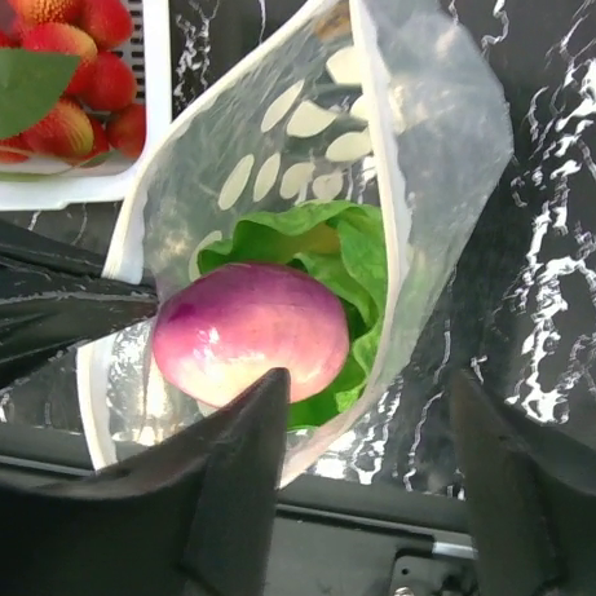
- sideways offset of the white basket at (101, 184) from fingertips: left by 6.0 inches
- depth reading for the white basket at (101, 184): 11.2 inches
